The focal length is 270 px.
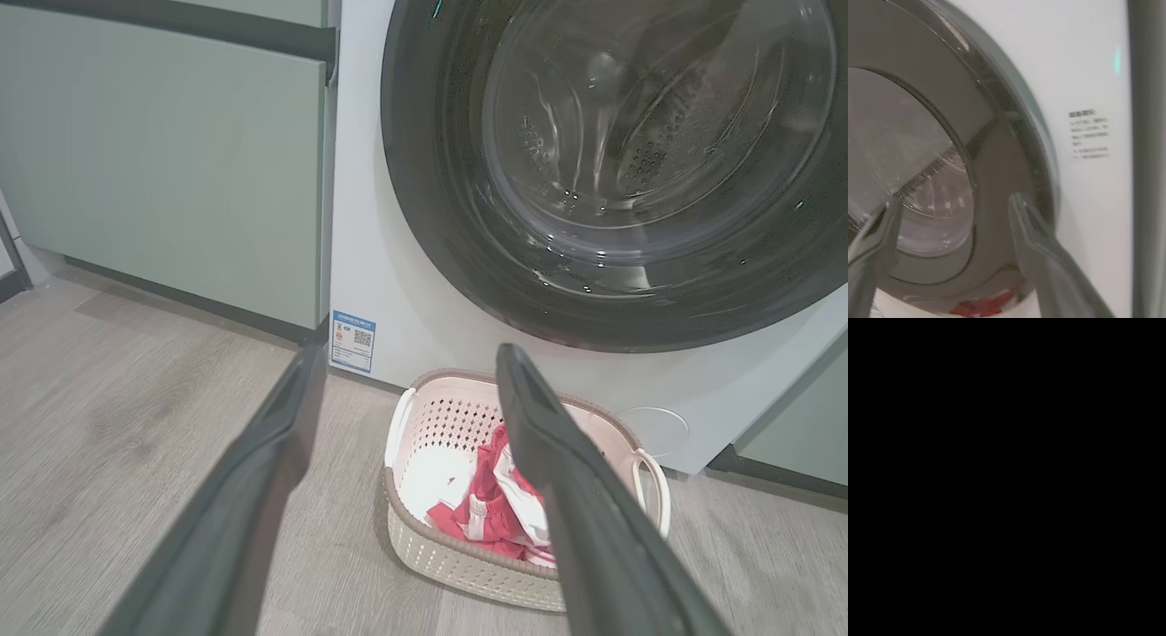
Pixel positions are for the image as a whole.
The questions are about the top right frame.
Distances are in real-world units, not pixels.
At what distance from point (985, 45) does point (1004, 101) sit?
0.06m

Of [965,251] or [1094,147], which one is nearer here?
[1094,147]

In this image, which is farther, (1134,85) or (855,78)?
(855,78)

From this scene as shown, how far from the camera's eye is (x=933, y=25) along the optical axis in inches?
8.71

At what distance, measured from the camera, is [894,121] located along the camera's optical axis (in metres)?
0.34

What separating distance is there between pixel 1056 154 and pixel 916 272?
0.30 m

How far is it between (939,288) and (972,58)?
0.34 m

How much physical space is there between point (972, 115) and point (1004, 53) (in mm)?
61

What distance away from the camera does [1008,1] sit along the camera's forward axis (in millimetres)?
231

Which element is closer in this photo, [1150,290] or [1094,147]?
[1094,147]

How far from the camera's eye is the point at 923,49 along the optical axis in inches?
9.35

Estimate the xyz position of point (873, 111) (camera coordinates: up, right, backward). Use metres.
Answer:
(0.065, -0.178, -0.339)

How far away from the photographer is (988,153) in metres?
0.27

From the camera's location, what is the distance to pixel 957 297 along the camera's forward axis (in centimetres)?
38.4

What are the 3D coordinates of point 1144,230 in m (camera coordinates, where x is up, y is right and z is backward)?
(-0.077, 0.144, -0.309)

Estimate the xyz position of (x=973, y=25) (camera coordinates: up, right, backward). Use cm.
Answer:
(12.1, -3.0, -25.0)

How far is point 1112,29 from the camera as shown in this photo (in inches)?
8.81

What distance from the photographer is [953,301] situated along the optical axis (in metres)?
0.39

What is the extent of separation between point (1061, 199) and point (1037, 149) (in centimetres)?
7.5

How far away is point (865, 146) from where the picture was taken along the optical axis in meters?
0.38

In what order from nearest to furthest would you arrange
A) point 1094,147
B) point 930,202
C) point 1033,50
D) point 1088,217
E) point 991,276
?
point 1033,50 < point 1094,147 < point 1088,217 < point 991,276 < point 930,202

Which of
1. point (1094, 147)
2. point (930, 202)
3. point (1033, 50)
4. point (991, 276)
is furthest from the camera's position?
point (930, 202)

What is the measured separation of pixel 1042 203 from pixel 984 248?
4.43 inches
